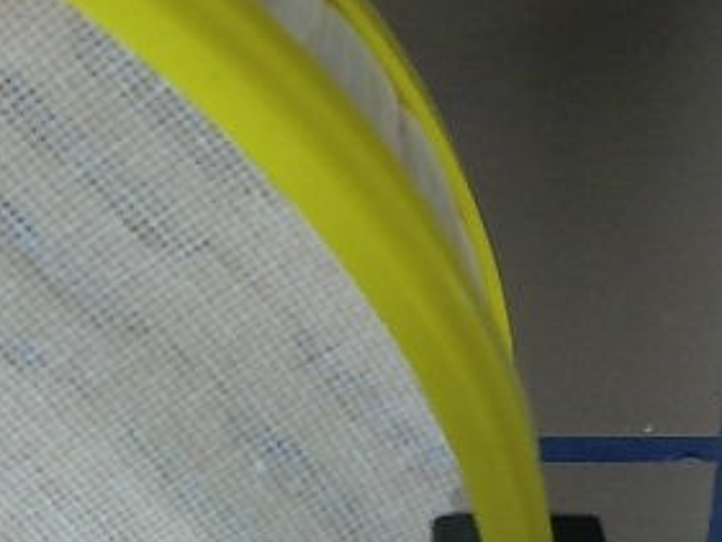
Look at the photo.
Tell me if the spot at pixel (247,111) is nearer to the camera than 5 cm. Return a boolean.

False

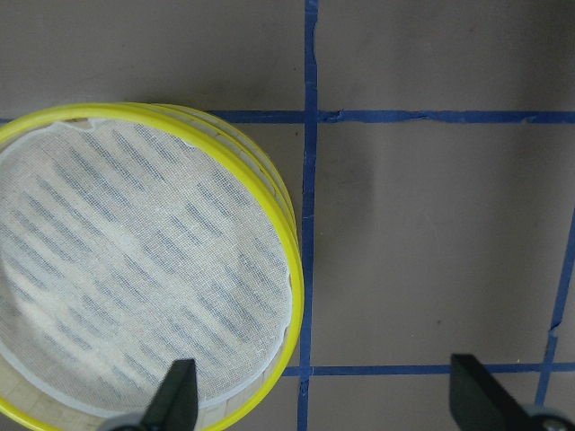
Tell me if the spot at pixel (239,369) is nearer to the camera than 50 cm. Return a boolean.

True

